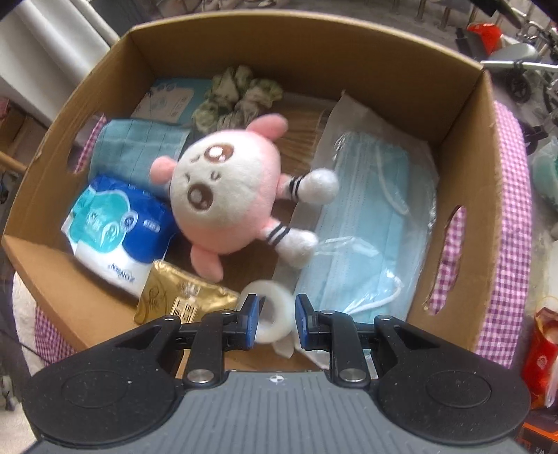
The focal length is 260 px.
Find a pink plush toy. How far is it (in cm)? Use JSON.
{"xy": [227, 180], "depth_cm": 15.9}
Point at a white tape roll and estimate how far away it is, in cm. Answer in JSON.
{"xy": [276, 323], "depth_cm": 18.2}
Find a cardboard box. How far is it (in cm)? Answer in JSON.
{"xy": [435, 93], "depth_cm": 15.6}
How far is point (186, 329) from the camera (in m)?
0.093
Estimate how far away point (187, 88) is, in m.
0.251
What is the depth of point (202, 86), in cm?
24.7
